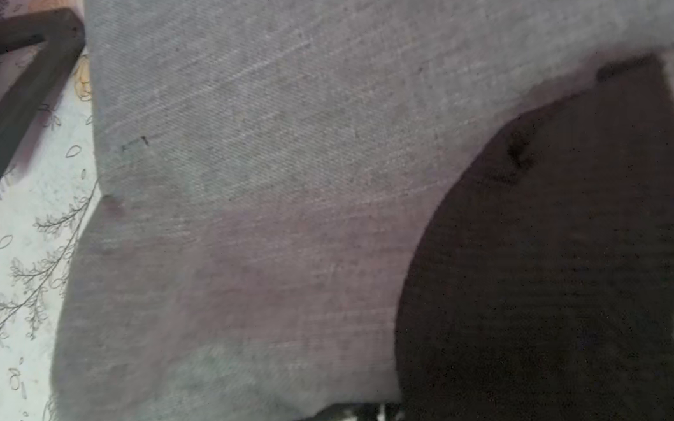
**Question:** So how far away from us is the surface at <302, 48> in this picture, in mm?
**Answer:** 121 millimetres.

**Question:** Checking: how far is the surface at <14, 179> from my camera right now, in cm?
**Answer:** 21.9 centimetres.

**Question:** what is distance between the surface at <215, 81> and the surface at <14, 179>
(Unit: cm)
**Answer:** 14.1 centimetres.

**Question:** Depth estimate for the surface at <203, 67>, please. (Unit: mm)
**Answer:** 139 millimetres.

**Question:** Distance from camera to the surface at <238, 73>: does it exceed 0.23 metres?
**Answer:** No.

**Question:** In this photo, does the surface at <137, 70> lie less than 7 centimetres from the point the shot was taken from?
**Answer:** No.

